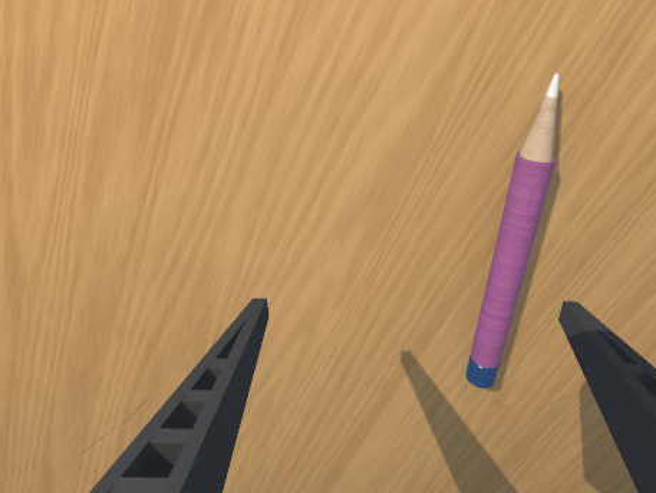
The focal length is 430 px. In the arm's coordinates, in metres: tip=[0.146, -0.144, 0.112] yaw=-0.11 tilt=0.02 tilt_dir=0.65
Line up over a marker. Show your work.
Marker: pixel (514, 242)
Going straight down, the gripper lands at: (396, 203)
Error right in the picture ≈ 0.039 m
Error up in the picture ≈ -0.009 m
Picture right, in the arm's axes = (cos(yaw), sin(yaw)) = (cos(-0.11), sin(-0.11)) = (0.994, -0.110)
Picture up, in the arm's axes = (-sin(yaw), cos(yaw)) = (0.110, 0.994)
Move = error right × picture right + error up × picture up = 0.039 × (0.994, -0.110) + (-0.009) × (0.110, 0.994) = (0.038, -0.013) m
Goal = tip + move = (0.146, -0.144) + (0.038, -0.013) = (0.184, -0.157) m
Length of the move = √(0.038² + (-0.013)²) = 0.040 m
Already lined up (within 0.02 m)? 0.040 ≥ 0.02, so no
